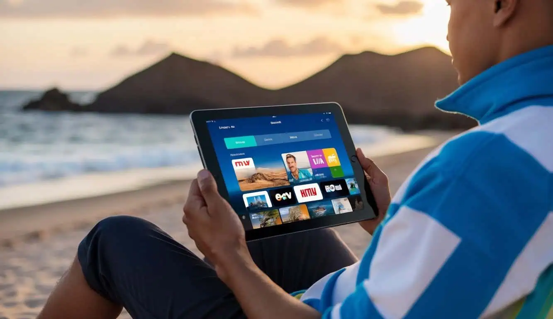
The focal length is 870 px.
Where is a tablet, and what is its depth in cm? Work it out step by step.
Pixel: (285, 167)
Opposite edges: (192, 126), (374, 202)
Size in the image = √((374 − 192)² + (202 − 126)²) = 197 px
True size ≈ 28.0 cm
Distance from the camera = focal length × true size / size in the image = 870 × 28.0 / 197 = 123.7 cm
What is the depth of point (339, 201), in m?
1.239
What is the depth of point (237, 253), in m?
1.012
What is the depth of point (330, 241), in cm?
128.7
